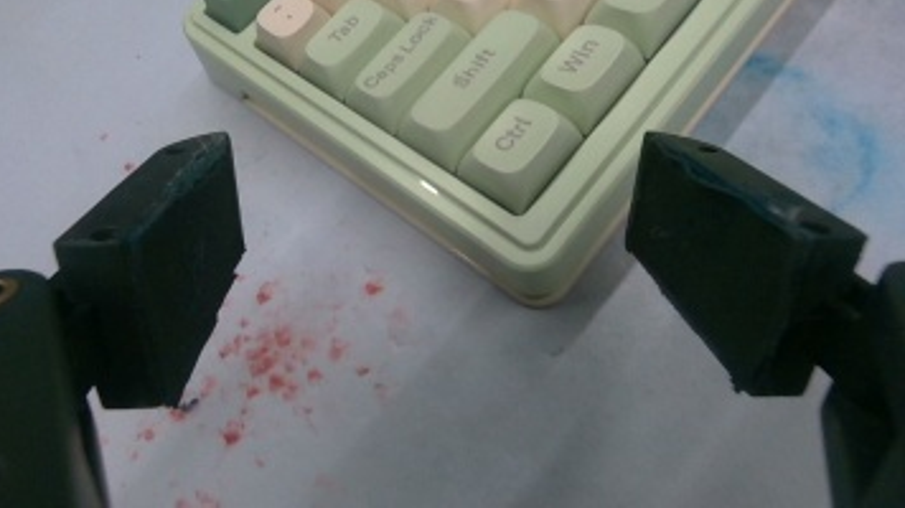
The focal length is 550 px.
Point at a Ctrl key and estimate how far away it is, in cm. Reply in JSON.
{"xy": [532, 138], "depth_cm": 11.4}
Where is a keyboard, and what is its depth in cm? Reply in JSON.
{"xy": [463, 39], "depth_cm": 13.5}
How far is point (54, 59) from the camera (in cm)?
24.5
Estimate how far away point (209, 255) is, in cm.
9.1
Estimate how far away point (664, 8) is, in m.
0.12
